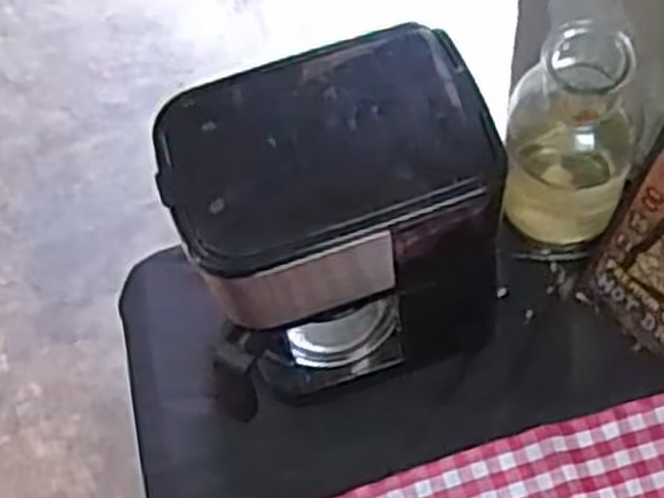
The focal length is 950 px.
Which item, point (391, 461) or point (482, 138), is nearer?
point (482, 138)

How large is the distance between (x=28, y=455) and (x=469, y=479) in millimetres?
1012

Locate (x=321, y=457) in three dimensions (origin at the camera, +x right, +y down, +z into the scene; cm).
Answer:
(-0.7, 16.6, 75.1)

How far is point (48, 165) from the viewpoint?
181.9 cm

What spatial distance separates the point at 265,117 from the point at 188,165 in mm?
55

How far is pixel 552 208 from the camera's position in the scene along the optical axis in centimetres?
79.4

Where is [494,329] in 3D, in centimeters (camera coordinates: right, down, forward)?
(13.3, 6.6, 76.6)

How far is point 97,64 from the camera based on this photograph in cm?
189.7

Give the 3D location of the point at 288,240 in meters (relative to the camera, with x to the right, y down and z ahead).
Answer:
(-0.024, -0.005, 0.554)

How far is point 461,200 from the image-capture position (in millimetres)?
555

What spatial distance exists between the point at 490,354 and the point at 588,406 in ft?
0.296

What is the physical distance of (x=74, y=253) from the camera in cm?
168.6

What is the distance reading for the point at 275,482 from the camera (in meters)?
0.747

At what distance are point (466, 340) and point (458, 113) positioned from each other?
23.8 centimetres

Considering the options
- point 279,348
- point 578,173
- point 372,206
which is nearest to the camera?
point 372,206

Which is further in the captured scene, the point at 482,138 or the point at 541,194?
the point at 541,194

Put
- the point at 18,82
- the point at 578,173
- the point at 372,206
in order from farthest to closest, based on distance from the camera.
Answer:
the point at 18,82 → the point at 578,173 → the point at 372,206

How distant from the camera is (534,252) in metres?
0.811

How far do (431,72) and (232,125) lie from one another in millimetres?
126

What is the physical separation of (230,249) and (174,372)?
0.905 ft

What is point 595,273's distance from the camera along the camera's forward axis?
0.770 metres

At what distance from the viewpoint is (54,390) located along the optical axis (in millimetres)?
1583
